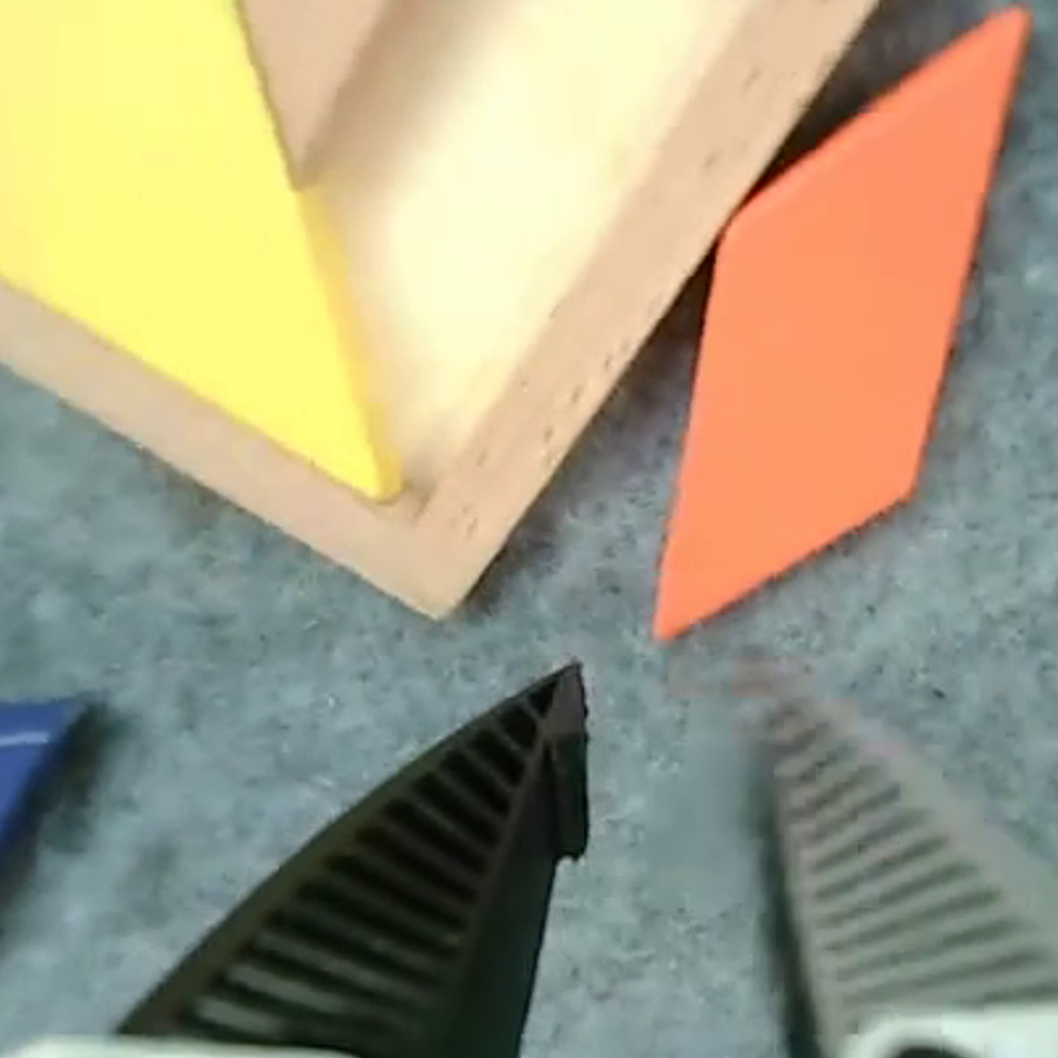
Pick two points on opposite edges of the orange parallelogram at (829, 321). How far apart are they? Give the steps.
True span ≈ 2.5 cm
Edge pixels: (710, 292), (948, 351)
Span in the image = √((948 − 710)² + (351 − 292)²) = 245 px
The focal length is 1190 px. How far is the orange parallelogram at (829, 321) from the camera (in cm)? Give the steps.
Depth = focal length × true span / span in the image = 1190 × 2.5 / 245 = 12.1 cm
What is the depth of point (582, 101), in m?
0.122
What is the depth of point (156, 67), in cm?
11.6
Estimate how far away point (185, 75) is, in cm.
11.6
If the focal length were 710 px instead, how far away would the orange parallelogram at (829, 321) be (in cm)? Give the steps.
Depth = focal length × true span / span in the image = 710 × 2.5 / 245 = 7.2 cm
